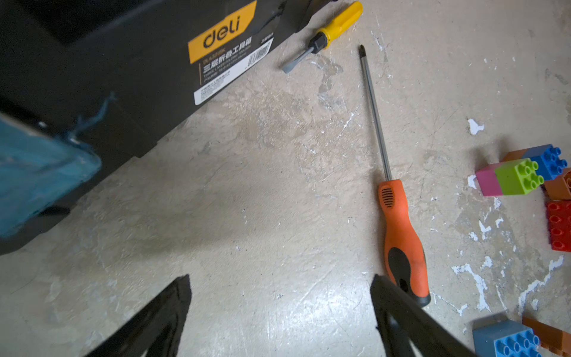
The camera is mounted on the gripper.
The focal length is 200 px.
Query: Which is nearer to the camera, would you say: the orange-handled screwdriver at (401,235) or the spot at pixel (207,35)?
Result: The spot at pixel (207,35) is nearer.
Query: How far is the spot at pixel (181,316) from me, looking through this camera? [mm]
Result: Roughly 88 millimeters.
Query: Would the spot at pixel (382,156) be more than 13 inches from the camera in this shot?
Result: nope
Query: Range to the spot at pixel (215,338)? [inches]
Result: The spot at pixel (215,338) sits about 6 inches away.
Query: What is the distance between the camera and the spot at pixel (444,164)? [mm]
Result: The camera is 246 millimeters from the spot at pixel (444,164).
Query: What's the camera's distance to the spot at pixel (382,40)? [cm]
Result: 25 centimeters or so.
